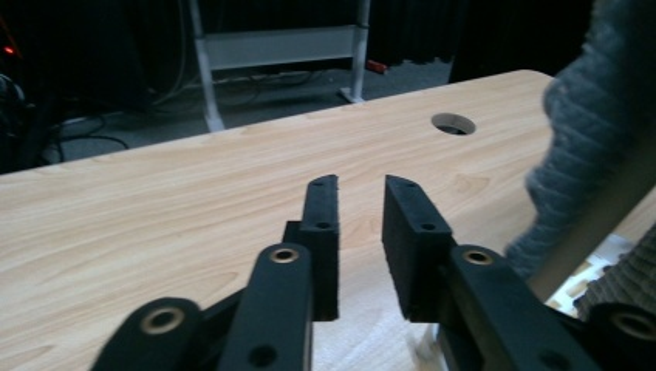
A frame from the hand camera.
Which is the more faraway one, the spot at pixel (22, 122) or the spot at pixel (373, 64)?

the spot at pixel (373, 64)

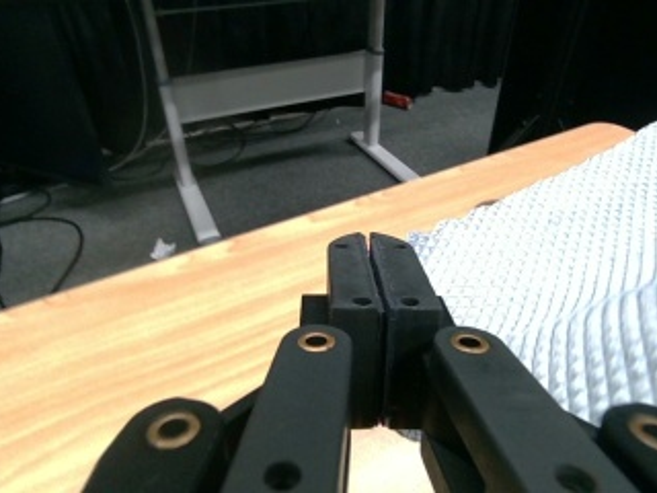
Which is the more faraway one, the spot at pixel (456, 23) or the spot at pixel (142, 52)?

the spot at pixel (456, 23)

